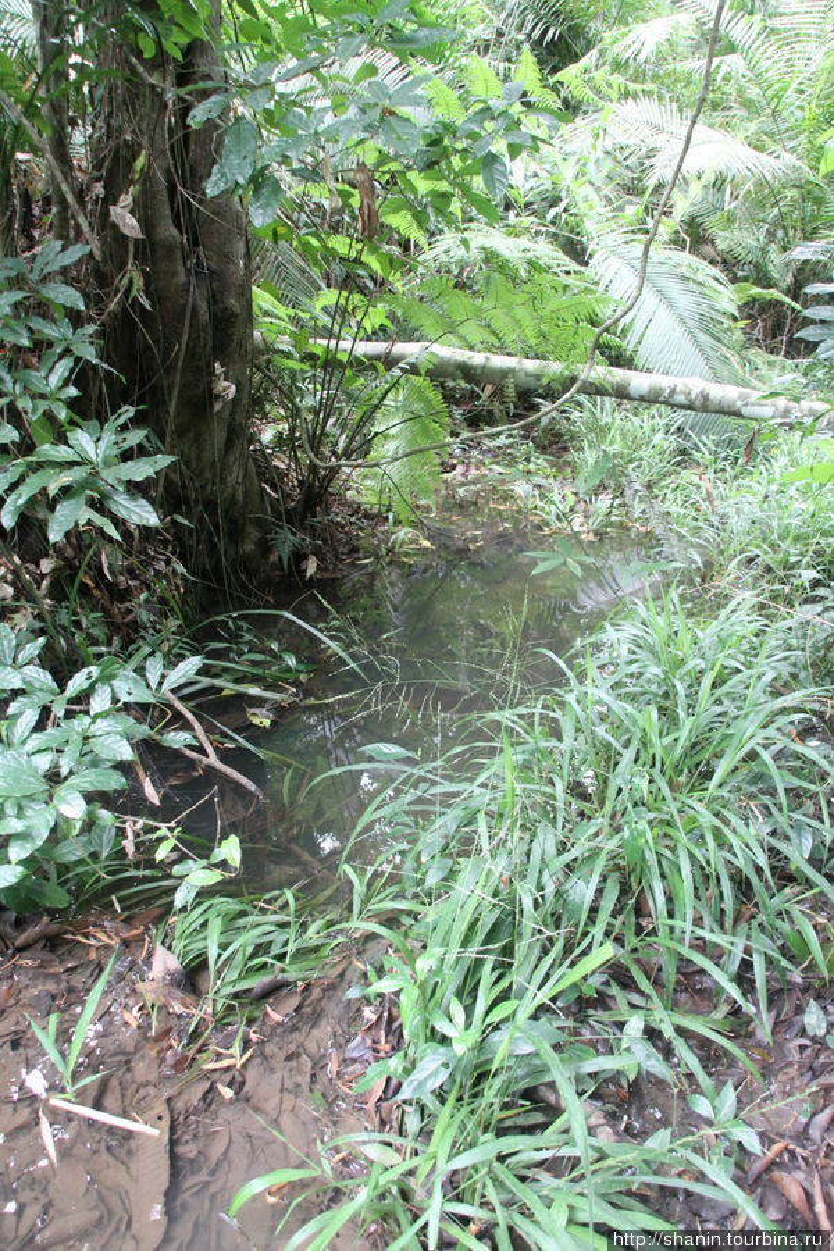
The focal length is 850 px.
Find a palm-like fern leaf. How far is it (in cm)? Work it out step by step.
Pixel: (706, 148)
Endpoints: (606, 123), (809, 175)
Size in the image = sqrt((809 - 606)**2 + (175 - 123)**2) = 210 px
Actual size ~ 108.6 cm
Distance from the camera = focal length * actual size / size in the image = 850 * 108.6 / 210 = 439.6 cm
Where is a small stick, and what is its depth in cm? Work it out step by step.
Pixel: (104, 1118)
Endpoints: (46, 1101), (160, 1133)
Size in the image = sqrt((160 - 46)**2 + (1133 - 1101)**2) = 118 px
Actual size ~ 17.7 cm
Distance from the camera = focal length * actual size / size in the image = 850 * 17.7 / 118 = 127.5 cm
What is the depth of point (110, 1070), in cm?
133.8
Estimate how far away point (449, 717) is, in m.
2.04
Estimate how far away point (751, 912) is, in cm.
148.3
